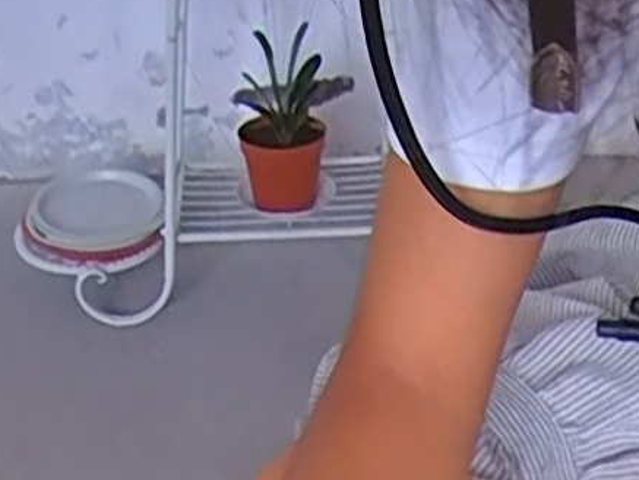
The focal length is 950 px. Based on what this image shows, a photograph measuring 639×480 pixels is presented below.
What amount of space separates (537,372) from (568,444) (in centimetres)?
3.6

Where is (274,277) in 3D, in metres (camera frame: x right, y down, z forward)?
(-0.057, 0.047, 1.181)

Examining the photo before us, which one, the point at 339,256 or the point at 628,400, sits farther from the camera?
the point at 339,256

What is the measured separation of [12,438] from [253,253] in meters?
0.360

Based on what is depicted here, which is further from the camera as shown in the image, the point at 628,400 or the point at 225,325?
the point at 225,325

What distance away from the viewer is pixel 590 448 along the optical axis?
43.4 cm

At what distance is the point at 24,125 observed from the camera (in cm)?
147.0

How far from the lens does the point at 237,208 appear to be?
1.335 m

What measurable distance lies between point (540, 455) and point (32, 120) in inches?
47.96

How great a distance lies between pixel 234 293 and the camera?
1.167 metres

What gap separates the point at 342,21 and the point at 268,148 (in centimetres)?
19.2

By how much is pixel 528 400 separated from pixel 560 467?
33 millimetres

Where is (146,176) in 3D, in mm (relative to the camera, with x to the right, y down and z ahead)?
(-258, -95, 1417)

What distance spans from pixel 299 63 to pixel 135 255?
324 mm

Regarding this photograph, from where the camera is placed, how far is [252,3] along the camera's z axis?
4.821 feet

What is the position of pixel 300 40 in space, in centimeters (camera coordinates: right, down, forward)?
(-2.4, -25.2, 119.4)

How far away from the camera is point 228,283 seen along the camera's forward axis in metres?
1.174

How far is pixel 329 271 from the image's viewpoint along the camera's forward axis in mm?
1194

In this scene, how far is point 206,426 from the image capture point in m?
1.068

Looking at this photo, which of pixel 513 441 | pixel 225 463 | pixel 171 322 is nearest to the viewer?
pixel 513 441

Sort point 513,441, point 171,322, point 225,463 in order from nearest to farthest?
point 513,441 → point 225,463 → point 171,322

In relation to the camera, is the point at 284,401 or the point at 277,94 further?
the point at 277,94

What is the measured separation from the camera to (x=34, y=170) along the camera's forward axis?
1502 millimetres
